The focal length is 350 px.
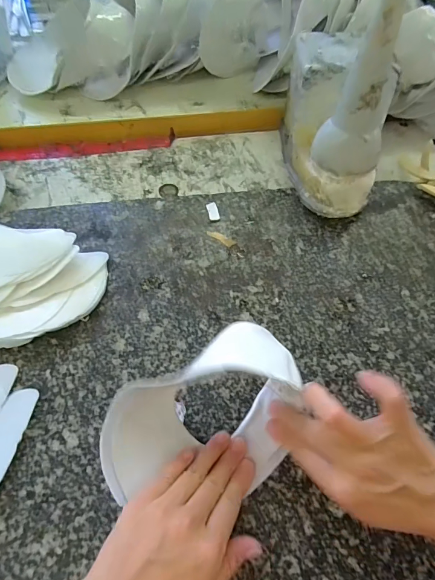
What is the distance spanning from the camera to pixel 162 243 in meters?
0.388

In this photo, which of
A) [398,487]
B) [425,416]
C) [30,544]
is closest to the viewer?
[398,487]

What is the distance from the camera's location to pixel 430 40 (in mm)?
442

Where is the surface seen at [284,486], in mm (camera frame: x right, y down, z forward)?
(53, 155, 279)

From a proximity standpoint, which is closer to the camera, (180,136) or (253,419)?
(253,419)

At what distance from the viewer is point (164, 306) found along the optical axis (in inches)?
13.85

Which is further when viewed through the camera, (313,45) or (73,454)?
(313,45)

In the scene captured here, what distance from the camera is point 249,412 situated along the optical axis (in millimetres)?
303

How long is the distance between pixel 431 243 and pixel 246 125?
0.302 meters

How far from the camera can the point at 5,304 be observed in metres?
0.325

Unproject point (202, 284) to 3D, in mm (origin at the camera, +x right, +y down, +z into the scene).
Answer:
(-16, -6, 363)

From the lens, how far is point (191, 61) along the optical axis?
1.720ft

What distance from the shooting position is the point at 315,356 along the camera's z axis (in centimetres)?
32.9

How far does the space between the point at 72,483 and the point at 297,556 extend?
17.9cm

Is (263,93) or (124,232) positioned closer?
(124,232)

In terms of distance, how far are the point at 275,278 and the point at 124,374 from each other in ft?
0.577

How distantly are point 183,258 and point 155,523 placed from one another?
9.44 inches

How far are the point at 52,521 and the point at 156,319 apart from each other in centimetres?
17.7

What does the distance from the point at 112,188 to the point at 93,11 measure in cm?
23.8

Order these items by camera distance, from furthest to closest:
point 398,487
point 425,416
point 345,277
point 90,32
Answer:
1. point 90,32
2. point 345,277
3. point 425,416
4. point 398,487

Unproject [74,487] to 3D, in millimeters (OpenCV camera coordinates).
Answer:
(-112, 154, 276)

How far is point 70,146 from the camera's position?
0.494m

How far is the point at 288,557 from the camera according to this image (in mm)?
257
